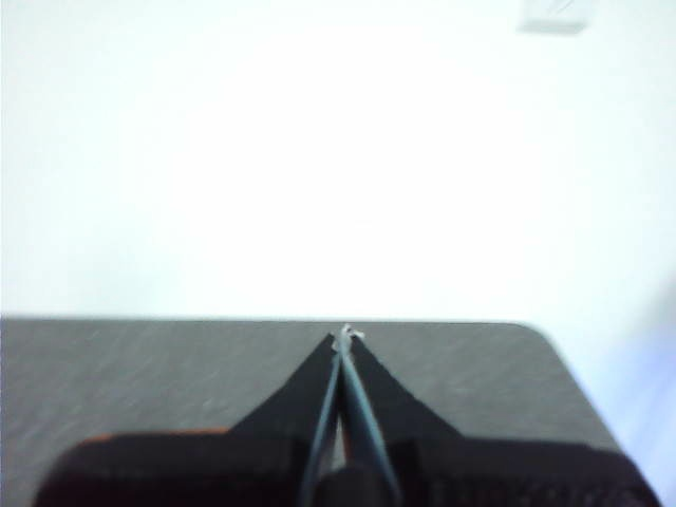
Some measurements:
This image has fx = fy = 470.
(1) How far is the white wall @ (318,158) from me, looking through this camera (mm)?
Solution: 692mm
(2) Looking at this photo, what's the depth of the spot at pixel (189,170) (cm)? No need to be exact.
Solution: 68cm
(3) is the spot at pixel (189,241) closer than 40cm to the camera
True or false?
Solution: false
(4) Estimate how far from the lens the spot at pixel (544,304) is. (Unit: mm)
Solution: 811mm
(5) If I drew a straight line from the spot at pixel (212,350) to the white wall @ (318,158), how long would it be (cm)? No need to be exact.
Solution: 33cm
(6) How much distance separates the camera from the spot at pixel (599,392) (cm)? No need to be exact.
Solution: 92cm
